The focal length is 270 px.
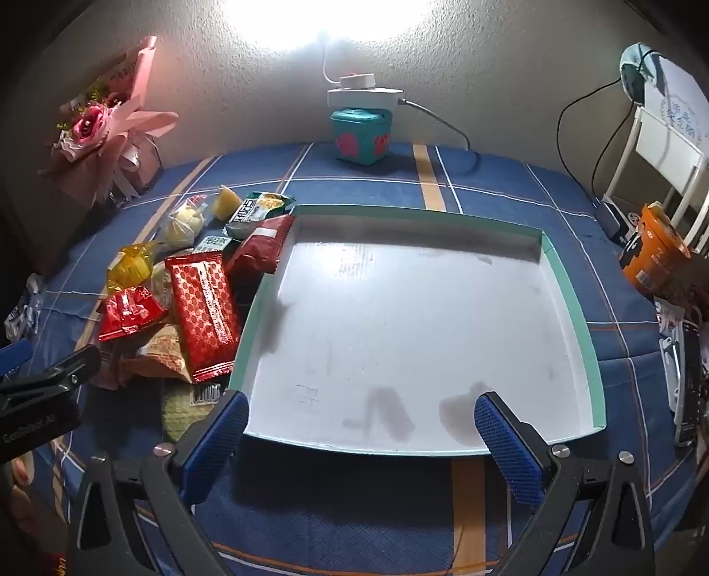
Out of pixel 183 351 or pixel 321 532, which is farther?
pixel 183 351

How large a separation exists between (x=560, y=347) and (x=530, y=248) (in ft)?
0.421

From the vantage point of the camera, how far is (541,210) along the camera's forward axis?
0.335 m

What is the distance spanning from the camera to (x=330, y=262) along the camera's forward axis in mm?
265

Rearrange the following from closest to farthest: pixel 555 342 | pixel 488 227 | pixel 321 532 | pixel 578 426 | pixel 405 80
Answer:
pixel 321 532
pixel 578 426
pixel 555 342
pixel 488 227
pixel 405 80

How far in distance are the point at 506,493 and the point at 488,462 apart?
0.031m

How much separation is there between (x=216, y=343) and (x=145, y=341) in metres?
0.070

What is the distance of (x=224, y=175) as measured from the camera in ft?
1.303

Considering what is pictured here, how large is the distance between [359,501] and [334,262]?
0.692ft

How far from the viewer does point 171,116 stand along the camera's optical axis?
305 mm

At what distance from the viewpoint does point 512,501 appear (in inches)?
5.53

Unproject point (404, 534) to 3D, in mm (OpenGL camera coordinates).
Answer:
(30, -149, -135)

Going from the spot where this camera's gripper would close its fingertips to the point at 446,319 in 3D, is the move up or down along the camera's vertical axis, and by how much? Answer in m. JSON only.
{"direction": "up", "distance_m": 0.030}

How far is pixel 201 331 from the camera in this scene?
191mm

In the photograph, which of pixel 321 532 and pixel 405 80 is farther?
pixel 405 80

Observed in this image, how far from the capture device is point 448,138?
42.8 centimetres

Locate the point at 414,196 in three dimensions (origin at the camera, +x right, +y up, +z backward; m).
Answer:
(0.074, 0.153, -0.334)

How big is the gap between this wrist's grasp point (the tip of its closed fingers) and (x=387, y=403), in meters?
0.070

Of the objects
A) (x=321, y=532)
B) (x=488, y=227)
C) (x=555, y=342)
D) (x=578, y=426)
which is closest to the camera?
(x=321, y=532)

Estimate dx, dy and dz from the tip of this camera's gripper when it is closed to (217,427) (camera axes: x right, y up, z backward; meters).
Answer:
(-0.049, -0.003, 0.052)

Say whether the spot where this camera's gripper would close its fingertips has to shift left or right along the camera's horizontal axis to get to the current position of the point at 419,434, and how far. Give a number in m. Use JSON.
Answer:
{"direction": "right", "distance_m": 0.042}

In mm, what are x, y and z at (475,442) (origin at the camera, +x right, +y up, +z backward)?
(85, -96, -170)

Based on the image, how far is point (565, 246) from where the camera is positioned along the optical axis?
290 millimetres

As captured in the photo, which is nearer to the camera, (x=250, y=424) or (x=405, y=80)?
(x=250, y=424)

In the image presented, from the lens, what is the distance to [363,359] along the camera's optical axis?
20.9 cm

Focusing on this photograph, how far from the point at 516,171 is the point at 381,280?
1.288 ft

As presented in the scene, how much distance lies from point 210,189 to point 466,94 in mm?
480
